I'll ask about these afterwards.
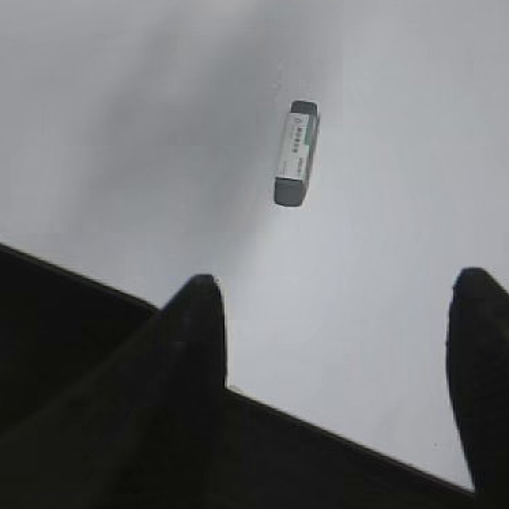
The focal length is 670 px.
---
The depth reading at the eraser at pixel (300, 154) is 358 mm.
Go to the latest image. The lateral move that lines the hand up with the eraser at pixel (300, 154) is 17 mm left.
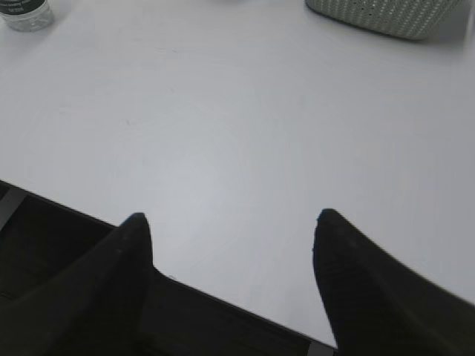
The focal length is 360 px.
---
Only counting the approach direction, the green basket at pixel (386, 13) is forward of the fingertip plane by 347 mm.
